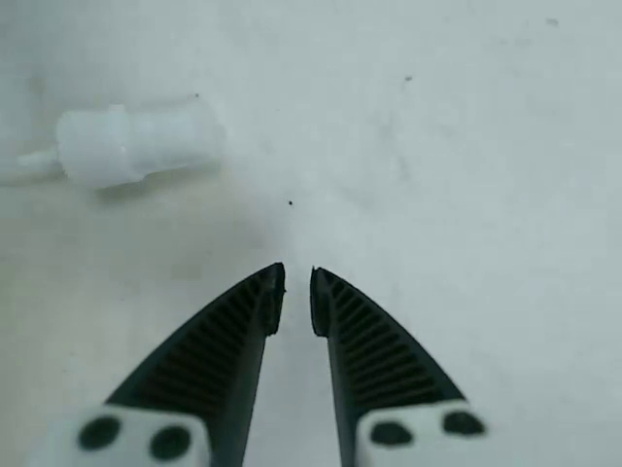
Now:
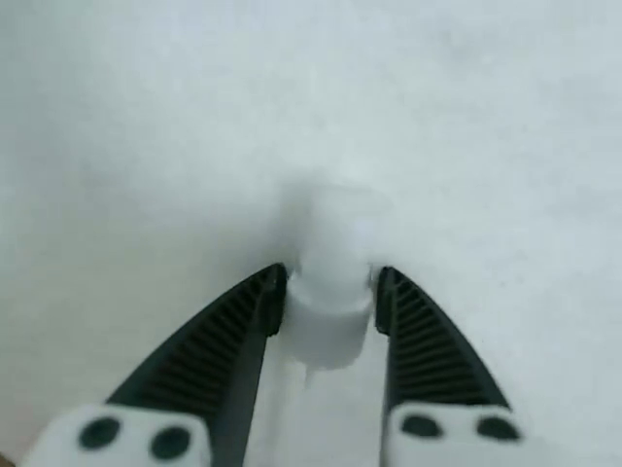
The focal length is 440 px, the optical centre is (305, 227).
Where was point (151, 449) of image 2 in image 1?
on the gripper
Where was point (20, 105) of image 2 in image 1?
out of view
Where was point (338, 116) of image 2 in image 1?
out of view
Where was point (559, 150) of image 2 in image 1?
out of view
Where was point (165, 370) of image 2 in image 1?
on the gripper
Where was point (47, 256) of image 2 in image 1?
out of view
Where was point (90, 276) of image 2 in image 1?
out of view
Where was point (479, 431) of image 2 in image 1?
on the gripper
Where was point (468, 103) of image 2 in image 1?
out of view
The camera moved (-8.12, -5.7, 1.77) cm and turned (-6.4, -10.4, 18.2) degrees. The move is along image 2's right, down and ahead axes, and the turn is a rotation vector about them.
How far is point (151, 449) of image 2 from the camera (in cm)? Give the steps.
Match in image 1: it moves with the camera, so can't triangulate
Depth by eye ≈ 7.1 cm
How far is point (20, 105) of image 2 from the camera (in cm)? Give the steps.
Match in image 1: out of view, so can't triangulate
Depth by eye ≈ 10.6 cm
